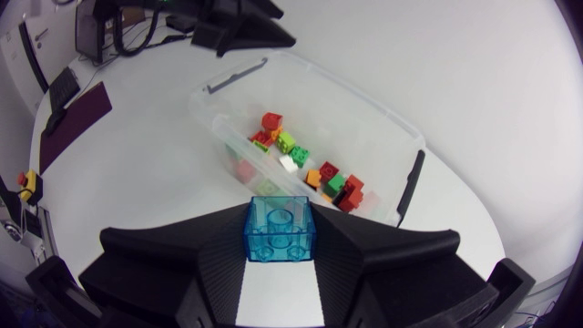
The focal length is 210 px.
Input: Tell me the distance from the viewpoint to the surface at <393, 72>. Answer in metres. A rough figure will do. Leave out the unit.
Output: 0.46
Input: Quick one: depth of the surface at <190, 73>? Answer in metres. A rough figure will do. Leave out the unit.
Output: 0.56
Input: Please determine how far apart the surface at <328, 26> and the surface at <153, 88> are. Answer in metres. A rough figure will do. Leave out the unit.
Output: 0.54
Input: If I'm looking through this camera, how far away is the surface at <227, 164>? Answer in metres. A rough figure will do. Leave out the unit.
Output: 0.34
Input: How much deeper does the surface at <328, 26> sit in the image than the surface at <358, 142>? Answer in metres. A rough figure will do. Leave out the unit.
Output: 0.18
